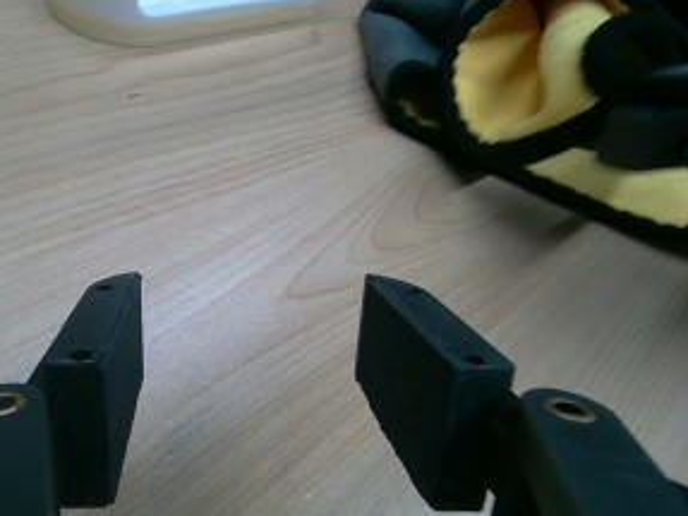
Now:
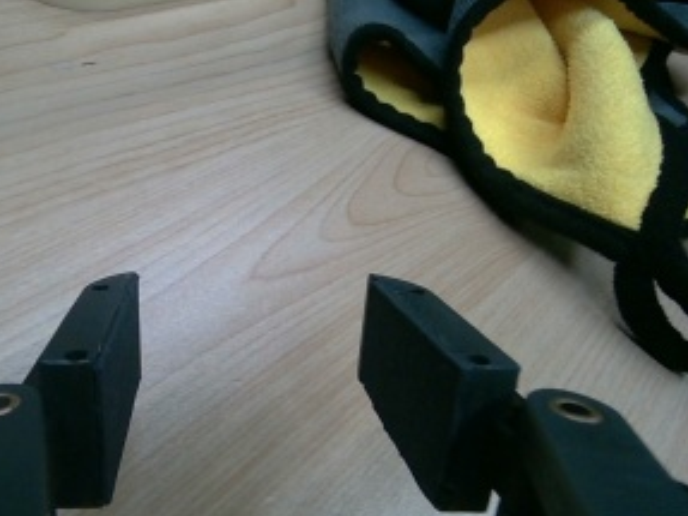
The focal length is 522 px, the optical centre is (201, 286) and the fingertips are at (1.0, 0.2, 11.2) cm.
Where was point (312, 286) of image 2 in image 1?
[342, 305]
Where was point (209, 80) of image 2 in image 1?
[243, 112]
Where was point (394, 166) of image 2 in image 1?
[415, 195]
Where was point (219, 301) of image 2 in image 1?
[257, 317]
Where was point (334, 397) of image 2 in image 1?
[363, 406]
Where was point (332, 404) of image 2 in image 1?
[362, 413]
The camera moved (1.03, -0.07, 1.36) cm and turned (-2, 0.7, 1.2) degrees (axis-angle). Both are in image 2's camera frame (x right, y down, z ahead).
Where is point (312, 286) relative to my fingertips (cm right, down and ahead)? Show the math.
Match in image 1: (342, 305)
Lens distortion: small
With the camera's turn undone = (342, 305) rotated by (2, -0.7, -1.2) degrees = (335, 284)
Shift in x = 335 - 312 = 23 px
Pixels from centre = 335 - 201 = 134 px
Depth = (focal length * move right - pixels from centre * move ahead) / shift = (522 * 1.03 - 134 * 1.36) / 23 = (537.66 - 182.24) / 23 = 355.42 / 23 = 15.5 cm
Right of the camera = (x - centre x) * depth / focal length = (312 - 201) * 15.5 / 522 = 3.3 cm
Down from the camera = (y - centre y) * depth / focal length = (286 - 286) * 15.5 / 522 = 0.0 cm
Offset = (right, down, depth) - fingertips = (3.3, 0.0, 15.5) - (1.0, 0.2, 11.2) = (2.3, -0.2, 4.3) cm
Between the fingers? no
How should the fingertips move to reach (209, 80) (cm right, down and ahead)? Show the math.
Match in image 1: (243, 112)
Lens distortion: small
With the camera's turn undone = (243, 112) rotated by (2, -0.7, -1.2) degrees = (233, 91)
Shift in x = 233 - 209 = 24 px
Pixels from centre = 233 - 201 = 32 px
Depth = (focal length * move right - pixels from centre * move ahead) / shift = (522 * 1.03 - 32 * 1.36) / 24 = (537.66 - 43.52) / 24 = 494.14 / 24 = 20.6 cm
Right of the camera = (x - centre x) * depth / focal length = (209 - 201) * 20.6 / 522 = 0.3 cm
Down from the camera = (y - centre y) * depth / focal length = (80 - 286) * 20.6 / 522 = -8.1 cm
Offset = (right, down, depth) - fingertips = (0.3, -8.1, 20.6) - (1.0, 0.2, 11.2) = (-0.7, -8.3, 9.4) cm
Between the fingers? no
